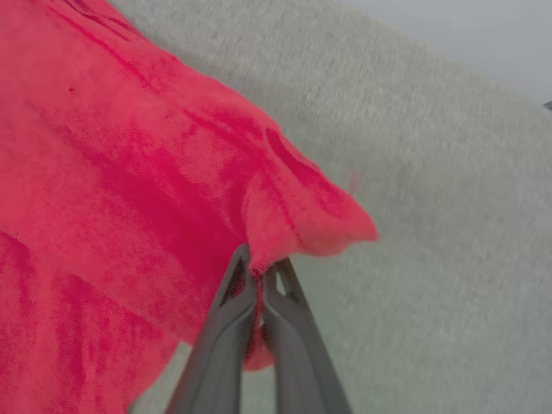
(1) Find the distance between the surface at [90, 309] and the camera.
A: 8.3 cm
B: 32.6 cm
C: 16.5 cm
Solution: C: 16.5 cm
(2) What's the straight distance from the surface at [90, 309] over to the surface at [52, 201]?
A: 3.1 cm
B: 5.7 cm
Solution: B: 5.7 cm
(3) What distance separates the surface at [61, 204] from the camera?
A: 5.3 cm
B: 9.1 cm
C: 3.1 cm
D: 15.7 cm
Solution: D: 15.7 cm
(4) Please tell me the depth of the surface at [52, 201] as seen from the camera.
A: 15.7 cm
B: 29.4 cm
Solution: A: 15.7 cm
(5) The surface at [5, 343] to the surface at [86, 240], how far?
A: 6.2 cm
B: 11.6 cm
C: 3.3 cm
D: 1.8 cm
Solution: A: 6.2 cm
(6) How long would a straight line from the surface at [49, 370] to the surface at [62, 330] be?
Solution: 1.9 cm
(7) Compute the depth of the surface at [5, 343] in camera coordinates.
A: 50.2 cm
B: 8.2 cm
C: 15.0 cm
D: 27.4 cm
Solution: C: 15.0 cm
